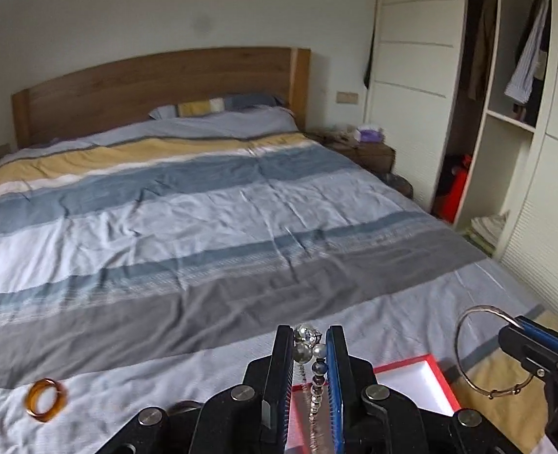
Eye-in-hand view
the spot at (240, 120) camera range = 1.48 metres
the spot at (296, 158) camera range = 1.19 metres
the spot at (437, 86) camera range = 1.34 metres
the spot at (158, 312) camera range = 0.48 metres
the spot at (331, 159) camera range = 1.16 metres
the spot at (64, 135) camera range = 1.37 metres
